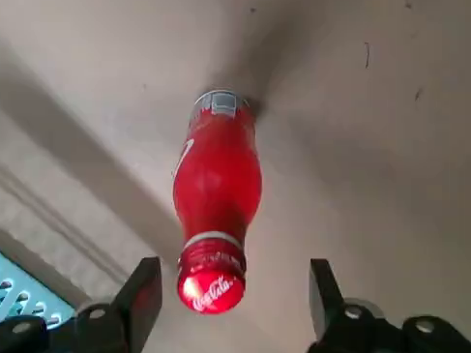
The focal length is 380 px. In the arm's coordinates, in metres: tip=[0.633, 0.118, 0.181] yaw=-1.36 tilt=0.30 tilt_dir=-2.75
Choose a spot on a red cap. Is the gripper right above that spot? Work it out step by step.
Red cap: at (211, 289)
Where the gripper would land: (237, 271)
Offset right in the image ≈ -0.010 m
Offset up in the image ≈ -0.001 m
Image right, in the arm's axes = (cos(yaw), sin(yaw)) = (cos(-1.36), sin(-1.36)) = (0.209, -0.978)
Image up, in the arm's axes = (-sin(yaw), cos(yaw)) = (0.978, 0.209)
Move = offset right · image right + offset up · image up = -0.010 · (0.209, -0.978) + (-0.001) · (0.978, 0.209) = (-0.003, 0.010) m
Goal = tip + move = (0.633, 0.118) + (-0.003, 0.010) = (0.630, 0.128) m
Distance to move = √((-0.003)² + 0.010²) = 0.010 m
Lined up (within 0.02 m)? 0.010 < 0.02, so yes
